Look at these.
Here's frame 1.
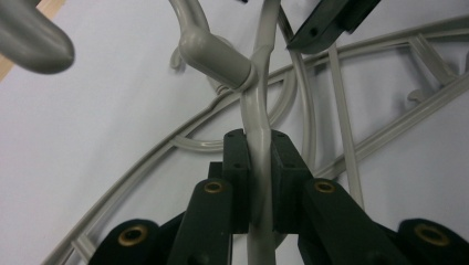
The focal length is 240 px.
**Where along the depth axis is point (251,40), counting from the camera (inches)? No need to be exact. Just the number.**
9

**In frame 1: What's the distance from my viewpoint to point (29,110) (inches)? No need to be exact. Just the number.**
10

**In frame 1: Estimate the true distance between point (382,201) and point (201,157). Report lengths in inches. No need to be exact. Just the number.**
5

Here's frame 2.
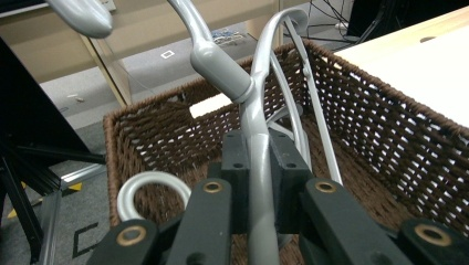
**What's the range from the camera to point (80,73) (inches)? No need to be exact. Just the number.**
82

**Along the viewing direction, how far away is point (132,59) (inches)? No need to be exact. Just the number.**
85

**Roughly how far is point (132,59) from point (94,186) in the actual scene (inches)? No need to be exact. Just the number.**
54

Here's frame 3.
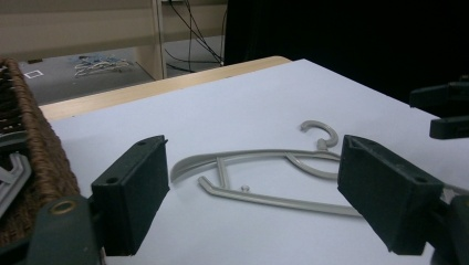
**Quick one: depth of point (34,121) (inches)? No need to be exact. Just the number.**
8

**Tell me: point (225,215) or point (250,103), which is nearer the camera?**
point (225,215)

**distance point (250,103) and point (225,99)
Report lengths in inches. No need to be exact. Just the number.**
2

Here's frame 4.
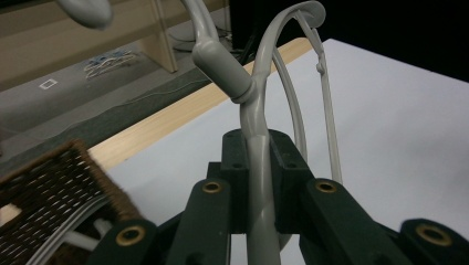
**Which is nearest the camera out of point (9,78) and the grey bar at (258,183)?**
grey bar at (258,183)

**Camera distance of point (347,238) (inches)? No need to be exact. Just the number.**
2

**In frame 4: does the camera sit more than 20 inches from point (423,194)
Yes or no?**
no

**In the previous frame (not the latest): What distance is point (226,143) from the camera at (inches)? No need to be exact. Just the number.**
15

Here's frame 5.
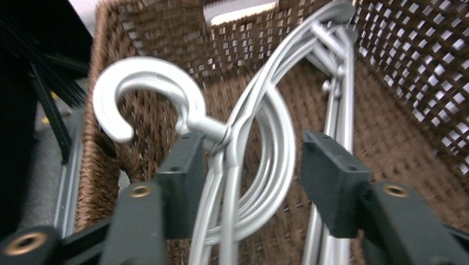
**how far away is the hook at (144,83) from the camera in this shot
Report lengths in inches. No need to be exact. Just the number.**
6

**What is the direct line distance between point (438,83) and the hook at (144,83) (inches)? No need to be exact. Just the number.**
9

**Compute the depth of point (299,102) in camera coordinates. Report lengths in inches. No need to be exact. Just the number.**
11

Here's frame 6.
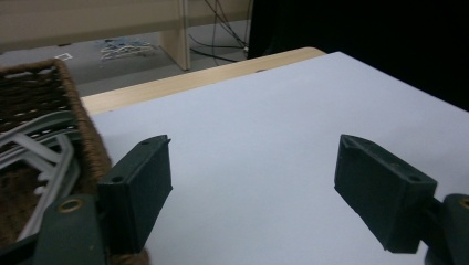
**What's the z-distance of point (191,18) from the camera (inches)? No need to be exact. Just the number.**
63

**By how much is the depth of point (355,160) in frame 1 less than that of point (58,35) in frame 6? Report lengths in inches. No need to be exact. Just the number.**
44

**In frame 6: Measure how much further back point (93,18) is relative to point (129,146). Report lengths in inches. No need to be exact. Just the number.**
38

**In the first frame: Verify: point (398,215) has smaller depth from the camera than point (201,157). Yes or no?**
yes

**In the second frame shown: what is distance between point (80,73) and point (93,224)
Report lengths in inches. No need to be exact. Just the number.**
63

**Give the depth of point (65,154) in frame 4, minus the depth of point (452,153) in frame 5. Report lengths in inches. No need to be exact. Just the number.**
3

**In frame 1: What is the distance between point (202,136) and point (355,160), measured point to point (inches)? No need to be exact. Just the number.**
5

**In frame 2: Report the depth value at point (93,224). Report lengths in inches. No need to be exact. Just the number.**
40

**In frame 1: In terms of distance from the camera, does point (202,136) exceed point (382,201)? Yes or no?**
yes

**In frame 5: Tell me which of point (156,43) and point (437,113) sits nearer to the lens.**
point (437,113)

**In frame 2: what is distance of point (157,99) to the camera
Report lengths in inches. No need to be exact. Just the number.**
11

